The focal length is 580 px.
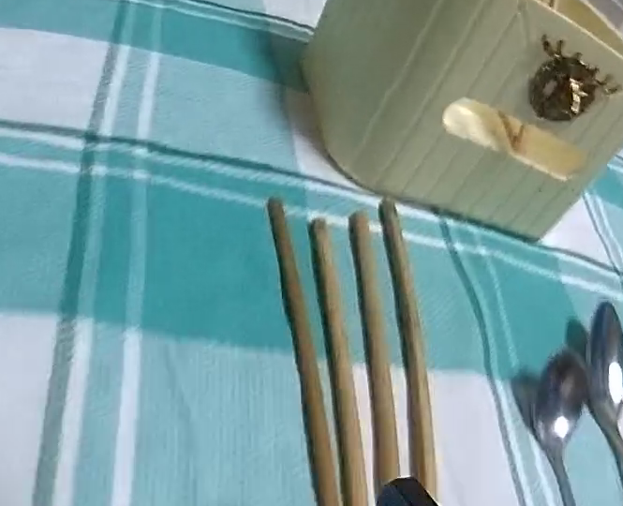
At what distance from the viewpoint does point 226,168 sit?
25.2 centimetres

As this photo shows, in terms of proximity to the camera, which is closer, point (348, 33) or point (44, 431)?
point (44, 431)

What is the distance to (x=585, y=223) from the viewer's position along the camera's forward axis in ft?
1.282

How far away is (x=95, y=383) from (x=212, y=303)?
5.4cm

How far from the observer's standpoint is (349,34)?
0.928 feet

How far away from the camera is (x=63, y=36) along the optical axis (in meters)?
0.275

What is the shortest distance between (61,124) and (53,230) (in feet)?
0.209

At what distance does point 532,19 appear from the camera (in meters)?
0.220

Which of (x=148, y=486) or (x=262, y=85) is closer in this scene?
(x=148, y=486)

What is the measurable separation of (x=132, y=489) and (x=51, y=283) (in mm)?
75

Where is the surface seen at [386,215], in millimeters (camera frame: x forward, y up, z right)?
(273, 18, 36)

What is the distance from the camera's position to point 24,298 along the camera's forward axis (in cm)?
16.9

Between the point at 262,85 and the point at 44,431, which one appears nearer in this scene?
the point at 44,431

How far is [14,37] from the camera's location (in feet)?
0.852

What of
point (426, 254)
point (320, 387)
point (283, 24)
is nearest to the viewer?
point (320, 387)

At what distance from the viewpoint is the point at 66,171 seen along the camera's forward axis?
0.212 m

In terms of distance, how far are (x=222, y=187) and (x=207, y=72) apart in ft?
0.300

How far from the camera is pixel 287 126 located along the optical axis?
0.966ft

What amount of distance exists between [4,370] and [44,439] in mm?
25

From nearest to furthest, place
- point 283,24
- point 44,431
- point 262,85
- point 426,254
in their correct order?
point 44,431 → point 426,254 → point 262,85 → point 283,24

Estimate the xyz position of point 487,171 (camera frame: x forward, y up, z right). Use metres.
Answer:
(0.286, 0.042, 0.092)

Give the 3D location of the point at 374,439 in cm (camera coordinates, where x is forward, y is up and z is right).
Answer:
(19.4, -6.3, 2.4)

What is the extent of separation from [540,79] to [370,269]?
0.119 meters
